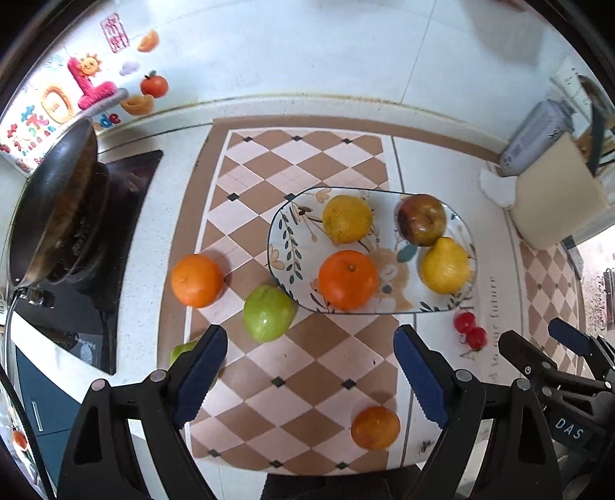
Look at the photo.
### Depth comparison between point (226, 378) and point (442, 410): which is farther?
That would be point (226, 378).

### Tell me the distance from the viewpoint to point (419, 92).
11.7 in from the camera.

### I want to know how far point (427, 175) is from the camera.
Point (427, 175) sits about 13.3 in away.

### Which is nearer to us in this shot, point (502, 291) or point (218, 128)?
Point (502, 291) is closest.

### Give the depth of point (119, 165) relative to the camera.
It's roughly 13.6 in from the lens.

